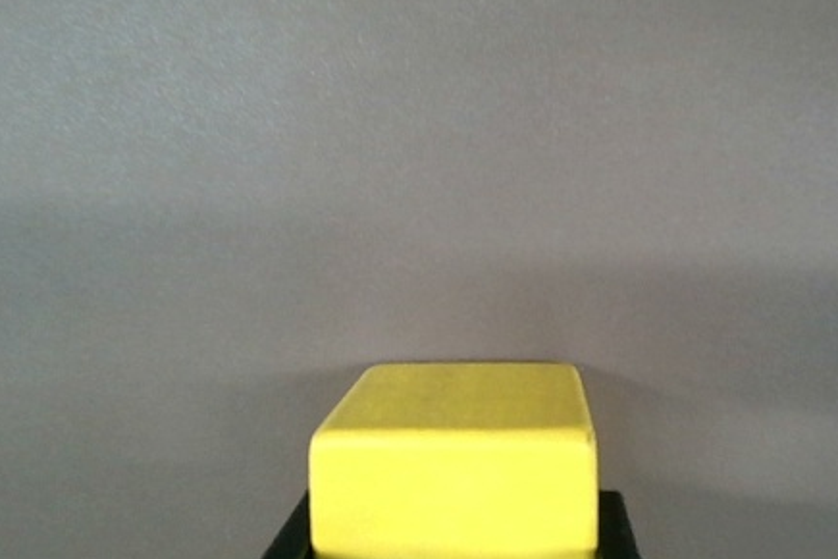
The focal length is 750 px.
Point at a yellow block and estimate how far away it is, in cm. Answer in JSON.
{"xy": [455, 471], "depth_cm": 13.0}
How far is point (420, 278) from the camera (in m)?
0.18
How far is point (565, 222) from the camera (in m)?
0.17
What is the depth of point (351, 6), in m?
0.17
